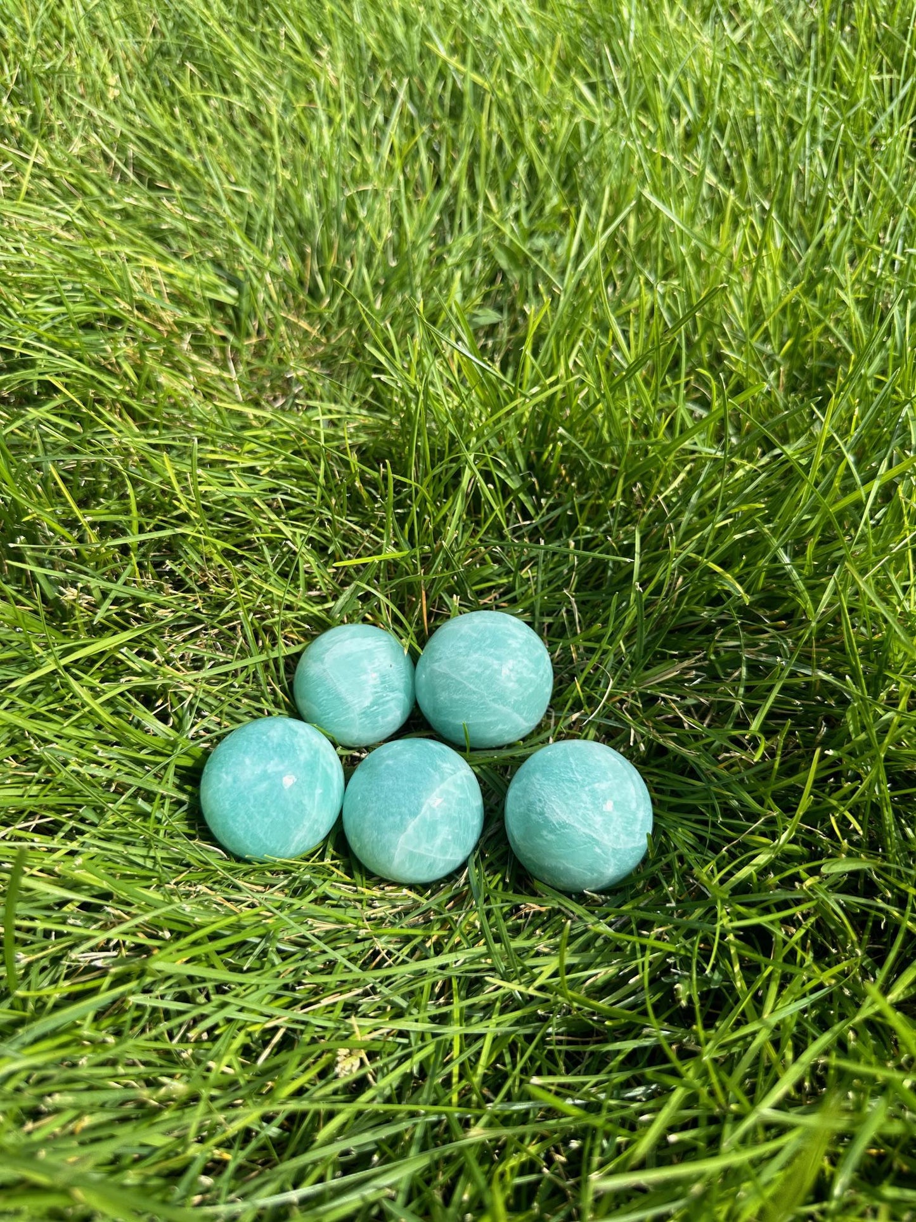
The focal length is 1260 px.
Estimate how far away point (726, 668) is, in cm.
44.8
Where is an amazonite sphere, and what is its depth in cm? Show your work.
Position in the image: (578, 815)
Opposite edges: (552, 743), (603, 888)
Size in pixels = √((603 - 552)² + (888 - 743)²) = 154 px
Real size ≈ 5.0 cm
Depth = focal length × real size / size in pixels = 1260 × 5.0 / 154 = 40.9 cm
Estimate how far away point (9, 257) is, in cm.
48.7
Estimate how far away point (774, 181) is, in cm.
53.3
